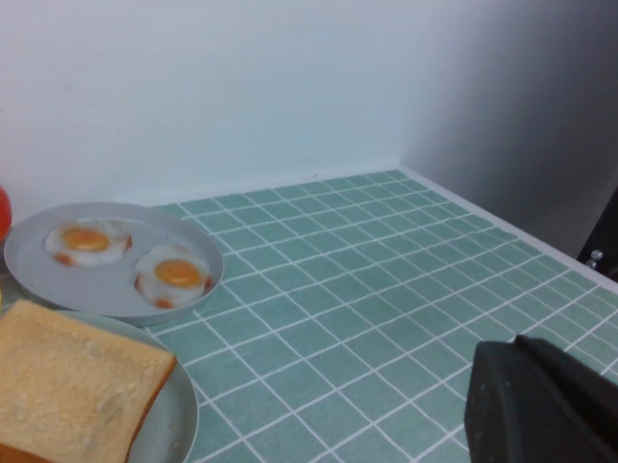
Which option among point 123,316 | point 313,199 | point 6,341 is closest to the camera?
point 6,341

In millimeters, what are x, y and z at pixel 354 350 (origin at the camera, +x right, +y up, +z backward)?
(43, -113, -550)

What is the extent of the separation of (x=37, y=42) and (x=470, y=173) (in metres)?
0.872

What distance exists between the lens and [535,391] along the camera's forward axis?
9.7 cm

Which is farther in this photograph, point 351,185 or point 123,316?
point 351,185

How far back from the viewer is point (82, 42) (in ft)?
1.707

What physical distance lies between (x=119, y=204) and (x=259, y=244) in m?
0.168

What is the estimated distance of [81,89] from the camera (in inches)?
21.41

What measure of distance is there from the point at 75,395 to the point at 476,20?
826 mm

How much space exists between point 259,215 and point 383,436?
0.379 meters

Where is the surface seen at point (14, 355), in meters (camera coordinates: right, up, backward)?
(-0.181, -0.076, -0.351)

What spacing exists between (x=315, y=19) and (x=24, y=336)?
507 millimetres

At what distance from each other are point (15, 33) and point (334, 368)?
393 mm

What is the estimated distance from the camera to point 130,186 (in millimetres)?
643

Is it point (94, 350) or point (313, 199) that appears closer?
point (94, 350)

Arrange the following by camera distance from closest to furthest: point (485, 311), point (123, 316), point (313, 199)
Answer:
point (123, 316) → point (485, 311) → point (313, 199)

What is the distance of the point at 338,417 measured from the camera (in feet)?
1.518

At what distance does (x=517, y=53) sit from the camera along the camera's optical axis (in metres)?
1.056

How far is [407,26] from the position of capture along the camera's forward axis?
83.1 cm

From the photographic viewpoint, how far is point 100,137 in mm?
584

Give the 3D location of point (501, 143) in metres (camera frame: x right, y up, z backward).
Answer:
(0.386, 0.176, -1.188)

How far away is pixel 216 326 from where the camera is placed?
52.8 cm

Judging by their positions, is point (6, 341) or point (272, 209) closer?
point (6, 341)
